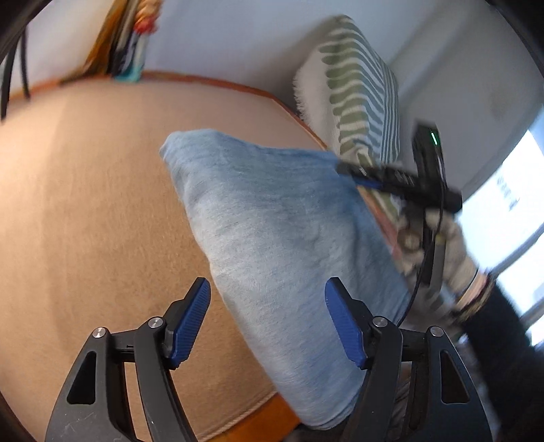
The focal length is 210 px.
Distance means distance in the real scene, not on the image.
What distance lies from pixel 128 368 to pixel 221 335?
0.077 meters

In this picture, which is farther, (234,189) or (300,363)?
(234,189)

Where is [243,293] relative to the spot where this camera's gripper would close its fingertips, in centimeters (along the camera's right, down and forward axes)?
(-1.5, 0.5, -0.8)

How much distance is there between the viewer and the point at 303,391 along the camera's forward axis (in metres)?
0.103

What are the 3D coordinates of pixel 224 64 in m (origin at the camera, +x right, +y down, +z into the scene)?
(-0.114, -0.425, 0.415)

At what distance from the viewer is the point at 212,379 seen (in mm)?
117

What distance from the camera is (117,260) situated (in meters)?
0.136

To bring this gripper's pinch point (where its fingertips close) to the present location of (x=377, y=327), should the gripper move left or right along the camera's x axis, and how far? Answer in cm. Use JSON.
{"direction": "right", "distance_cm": 4.3}

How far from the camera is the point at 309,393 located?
0.103 metres

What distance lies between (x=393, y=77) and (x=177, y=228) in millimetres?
1092

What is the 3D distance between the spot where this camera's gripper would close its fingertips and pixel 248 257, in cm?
2.1

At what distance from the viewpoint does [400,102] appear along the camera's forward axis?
0.831 m

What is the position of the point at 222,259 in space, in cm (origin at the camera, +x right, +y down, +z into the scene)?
(-2.9, 2.0, 13.1)

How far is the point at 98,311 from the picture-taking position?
0.343 ft

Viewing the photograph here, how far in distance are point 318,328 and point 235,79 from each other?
60.7cm

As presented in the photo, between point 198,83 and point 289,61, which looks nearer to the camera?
point 198,83

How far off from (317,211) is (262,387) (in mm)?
155

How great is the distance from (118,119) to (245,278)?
0.273 meters

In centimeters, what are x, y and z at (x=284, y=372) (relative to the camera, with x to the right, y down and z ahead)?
(1.0, 8.9, 10.7)

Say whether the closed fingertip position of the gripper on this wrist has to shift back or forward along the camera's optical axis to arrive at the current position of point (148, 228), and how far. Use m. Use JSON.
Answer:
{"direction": "forward", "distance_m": 0.038}

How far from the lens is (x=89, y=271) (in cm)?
11.6

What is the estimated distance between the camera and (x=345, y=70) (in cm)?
45.0

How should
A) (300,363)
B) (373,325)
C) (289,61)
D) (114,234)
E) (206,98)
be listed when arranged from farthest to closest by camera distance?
1. (289,61)
2. (206,98)
3. (114,234)
4. (300,363)
5. (373,325)

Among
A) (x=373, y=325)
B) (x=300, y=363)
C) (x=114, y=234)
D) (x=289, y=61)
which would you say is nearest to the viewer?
(x=373, y=325)

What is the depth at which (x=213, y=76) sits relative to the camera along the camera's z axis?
0.430 metres

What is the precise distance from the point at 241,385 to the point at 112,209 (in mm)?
185
